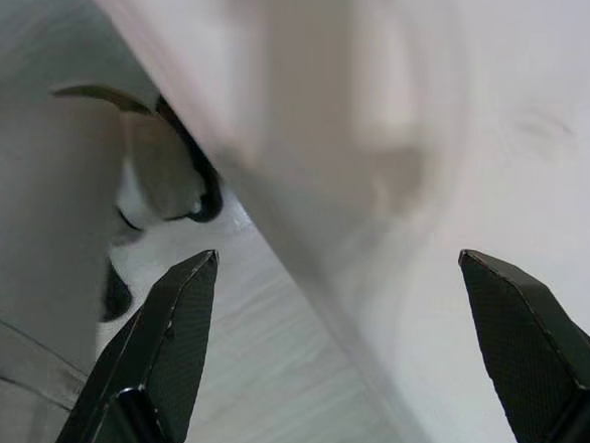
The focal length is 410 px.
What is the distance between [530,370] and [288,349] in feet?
2.477

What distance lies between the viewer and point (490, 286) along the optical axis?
0.094 metres

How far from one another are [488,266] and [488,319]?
12 millimetres

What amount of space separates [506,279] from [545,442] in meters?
0.031

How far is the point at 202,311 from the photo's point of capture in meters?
0.097

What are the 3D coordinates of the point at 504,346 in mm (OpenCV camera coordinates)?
(45, 27, 87)

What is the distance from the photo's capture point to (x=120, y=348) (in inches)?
2.84

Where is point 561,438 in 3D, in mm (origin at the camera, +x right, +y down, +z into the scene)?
(46, 38, 70)

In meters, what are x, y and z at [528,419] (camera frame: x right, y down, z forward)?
(0.045, 0.039, 0.079)

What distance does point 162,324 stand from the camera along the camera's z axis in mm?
76

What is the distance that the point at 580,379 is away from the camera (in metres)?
0.066

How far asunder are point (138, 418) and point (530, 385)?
0.072 meters

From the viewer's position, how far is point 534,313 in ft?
0.254

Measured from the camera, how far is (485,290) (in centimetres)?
9.7

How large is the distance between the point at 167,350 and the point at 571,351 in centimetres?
7.2

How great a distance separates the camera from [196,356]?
0.093m

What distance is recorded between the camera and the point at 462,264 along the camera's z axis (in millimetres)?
113
